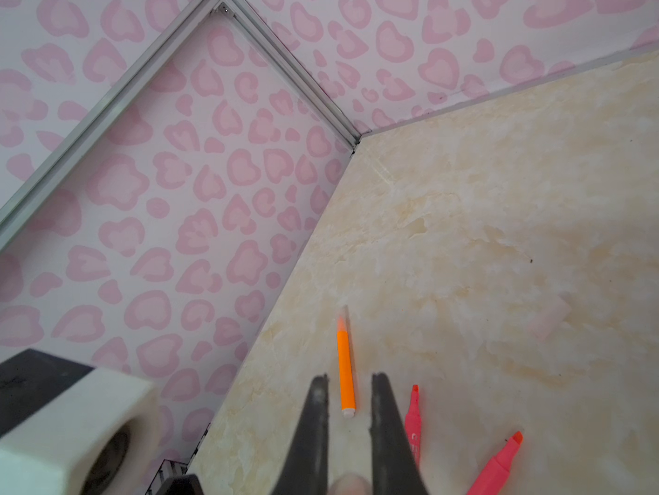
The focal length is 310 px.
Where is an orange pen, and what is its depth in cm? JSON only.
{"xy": [346, 383], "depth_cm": 36.8}
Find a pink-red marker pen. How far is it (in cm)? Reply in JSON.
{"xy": [418, 423], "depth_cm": 29.2}
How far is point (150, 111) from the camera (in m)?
0.555
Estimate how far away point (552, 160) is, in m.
0.353
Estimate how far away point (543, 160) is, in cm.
36.2
